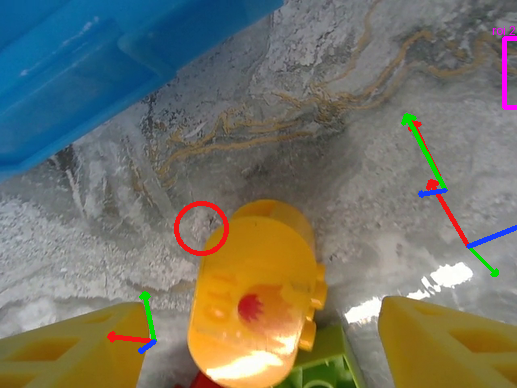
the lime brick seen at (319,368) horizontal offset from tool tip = Right by 2.1 centimetres.
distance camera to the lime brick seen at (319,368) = 11.7 centimetres.
